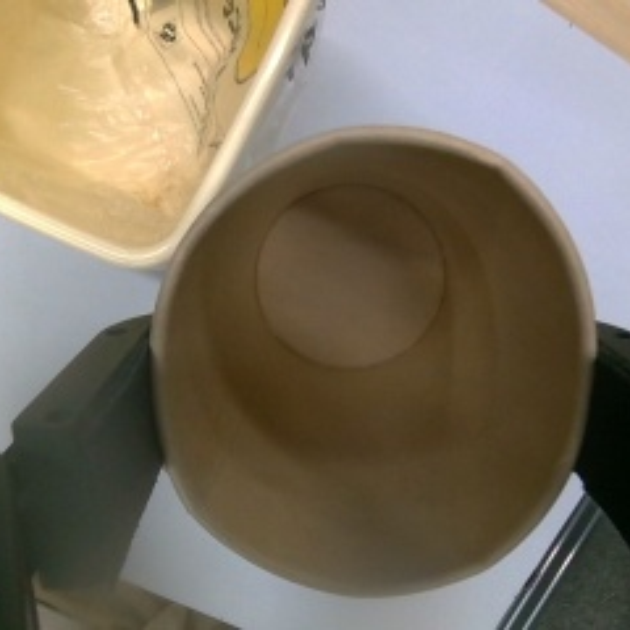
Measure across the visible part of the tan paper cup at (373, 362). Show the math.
True span ≈ 6.7 cm
Endpoints: (156, 362), (589, 362)
Span in pixels = 589 - 156 = 433 px
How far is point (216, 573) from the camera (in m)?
0.432
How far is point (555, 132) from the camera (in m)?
0.385
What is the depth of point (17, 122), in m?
0.341
